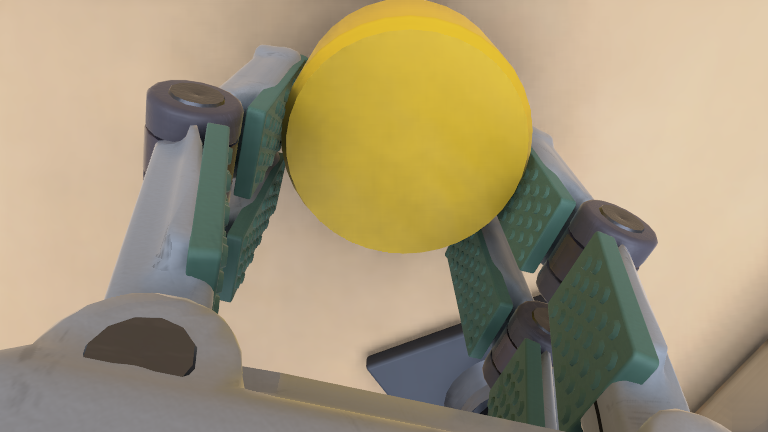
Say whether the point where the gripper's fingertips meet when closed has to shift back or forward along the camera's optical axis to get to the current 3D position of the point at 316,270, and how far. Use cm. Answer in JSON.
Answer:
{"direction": "forward", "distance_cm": 6.5}

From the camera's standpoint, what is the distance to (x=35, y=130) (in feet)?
0.53

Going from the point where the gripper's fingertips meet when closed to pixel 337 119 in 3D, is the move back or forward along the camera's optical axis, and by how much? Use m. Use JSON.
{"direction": "back", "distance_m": 0.025}

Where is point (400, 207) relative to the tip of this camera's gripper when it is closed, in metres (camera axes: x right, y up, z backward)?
(0.004, -0.005, 0.013)

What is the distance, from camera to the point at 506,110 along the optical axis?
10.3 centimetres

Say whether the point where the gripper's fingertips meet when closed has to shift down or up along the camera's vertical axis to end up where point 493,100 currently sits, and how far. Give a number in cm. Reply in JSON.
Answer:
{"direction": "up", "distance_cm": 1.8}

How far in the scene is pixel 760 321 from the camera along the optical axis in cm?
20.7

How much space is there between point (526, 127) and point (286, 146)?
5.5 centimetres

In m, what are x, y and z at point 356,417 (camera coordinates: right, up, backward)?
(-0.002, -0.016, -0.038)

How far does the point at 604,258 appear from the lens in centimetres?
8.0

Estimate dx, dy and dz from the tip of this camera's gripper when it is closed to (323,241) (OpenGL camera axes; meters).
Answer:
(-0.024, -0.017, -0.057)

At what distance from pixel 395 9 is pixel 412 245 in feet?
0.19

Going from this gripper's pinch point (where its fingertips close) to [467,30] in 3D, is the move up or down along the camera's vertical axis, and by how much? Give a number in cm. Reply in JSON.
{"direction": "up", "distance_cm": 3.2}

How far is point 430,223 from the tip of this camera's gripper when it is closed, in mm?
18

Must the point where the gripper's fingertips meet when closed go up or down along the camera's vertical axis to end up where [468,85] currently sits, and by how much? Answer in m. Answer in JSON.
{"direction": "up", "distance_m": 0.021}

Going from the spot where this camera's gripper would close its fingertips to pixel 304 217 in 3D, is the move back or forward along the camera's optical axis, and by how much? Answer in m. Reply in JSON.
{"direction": "forward", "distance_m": 0.051}

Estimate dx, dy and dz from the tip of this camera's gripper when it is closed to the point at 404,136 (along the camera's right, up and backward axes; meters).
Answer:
(0.004, 0.011, 0.023)

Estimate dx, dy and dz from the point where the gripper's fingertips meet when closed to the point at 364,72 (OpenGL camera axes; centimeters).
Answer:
(-0.4, 2.4, 3.1)

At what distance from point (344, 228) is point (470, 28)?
0.182ft

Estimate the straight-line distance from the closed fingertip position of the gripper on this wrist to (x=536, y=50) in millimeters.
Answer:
68
